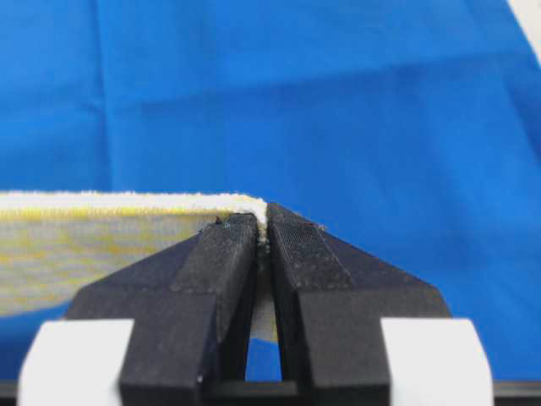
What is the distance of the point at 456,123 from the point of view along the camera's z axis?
36.4 centimetres

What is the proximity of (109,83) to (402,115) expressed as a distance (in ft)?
0.65

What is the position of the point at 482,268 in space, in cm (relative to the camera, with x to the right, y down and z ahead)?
(13.3, 4.1, 32.3)

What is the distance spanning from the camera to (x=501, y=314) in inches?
12.25

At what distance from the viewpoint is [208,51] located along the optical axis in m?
0.37

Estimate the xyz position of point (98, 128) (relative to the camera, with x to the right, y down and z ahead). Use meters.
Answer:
(-0.104, -0.046, 0.344)

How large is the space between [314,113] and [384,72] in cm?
6.1

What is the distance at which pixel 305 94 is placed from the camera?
36.3 centimetres

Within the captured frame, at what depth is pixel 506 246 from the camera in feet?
1.08

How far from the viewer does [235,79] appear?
0.36 metres

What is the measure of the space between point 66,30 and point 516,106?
316 mm

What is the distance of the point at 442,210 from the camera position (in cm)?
33.7

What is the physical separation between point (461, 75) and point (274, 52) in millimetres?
134

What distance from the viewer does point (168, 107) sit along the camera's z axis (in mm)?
353
